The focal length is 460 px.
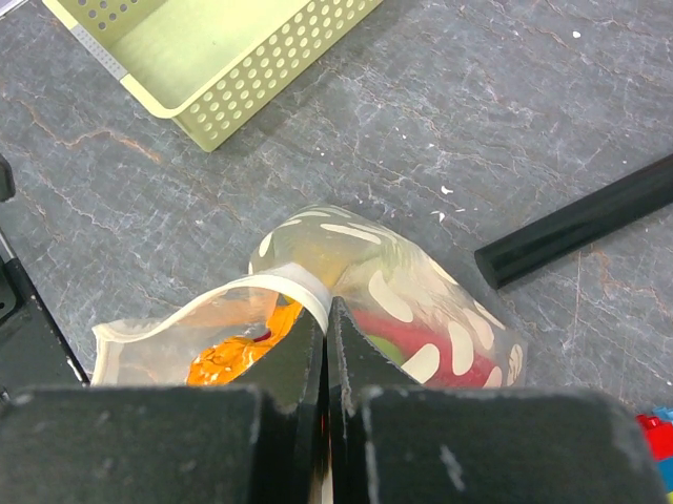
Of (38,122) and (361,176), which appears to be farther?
(38,122)

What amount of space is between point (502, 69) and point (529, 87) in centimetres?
3.1

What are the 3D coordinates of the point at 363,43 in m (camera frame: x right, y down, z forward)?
(0.027, -0.209, 0.455)

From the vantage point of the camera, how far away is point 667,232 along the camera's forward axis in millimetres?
374

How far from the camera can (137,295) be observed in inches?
16.14

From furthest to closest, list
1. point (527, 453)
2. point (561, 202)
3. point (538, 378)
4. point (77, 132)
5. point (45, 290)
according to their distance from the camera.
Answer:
point (77, 132) → point (45, 290) → point (561, 202) → point (538, 378) → point (527, 453)

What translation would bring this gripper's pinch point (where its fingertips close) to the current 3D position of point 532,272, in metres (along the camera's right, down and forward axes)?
(0.158, -0.001, 0.210)

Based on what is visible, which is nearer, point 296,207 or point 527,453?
point 527,453

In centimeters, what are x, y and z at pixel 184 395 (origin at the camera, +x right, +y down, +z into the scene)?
(-1.2, 1.1, 3.4)

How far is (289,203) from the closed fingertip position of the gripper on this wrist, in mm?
278

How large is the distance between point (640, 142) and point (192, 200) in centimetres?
40.5

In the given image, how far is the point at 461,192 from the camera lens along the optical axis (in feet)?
1.319

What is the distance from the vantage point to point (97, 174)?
45.0 centimetres

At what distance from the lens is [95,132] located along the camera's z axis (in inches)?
18.23

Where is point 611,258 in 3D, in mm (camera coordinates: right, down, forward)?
(225, 6, 373)

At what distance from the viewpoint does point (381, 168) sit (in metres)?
0.416

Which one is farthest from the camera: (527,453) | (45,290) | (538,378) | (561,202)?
(45,290)

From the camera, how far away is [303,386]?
0.078 metres

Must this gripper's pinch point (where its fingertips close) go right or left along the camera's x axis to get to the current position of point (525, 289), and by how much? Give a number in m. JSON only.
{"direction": "right", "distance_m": 0.158}

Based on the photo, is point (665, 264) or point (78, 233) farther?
point (78, 233)

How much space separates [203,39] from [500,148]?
1.057 ft

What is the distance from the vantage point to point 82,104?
47.5 cm

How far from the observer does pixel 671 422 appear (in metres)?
0.310

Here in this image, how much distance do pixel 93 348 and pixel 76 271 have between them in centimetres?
7.7

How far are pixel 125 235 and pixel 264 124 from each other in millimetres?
170

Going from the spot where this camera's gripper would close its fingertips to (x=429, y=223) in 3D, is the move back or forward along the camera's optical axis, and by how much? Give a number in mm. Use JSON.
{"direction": "forward", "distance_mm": 248}

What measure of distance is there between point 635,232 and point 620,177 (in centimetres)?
4.9
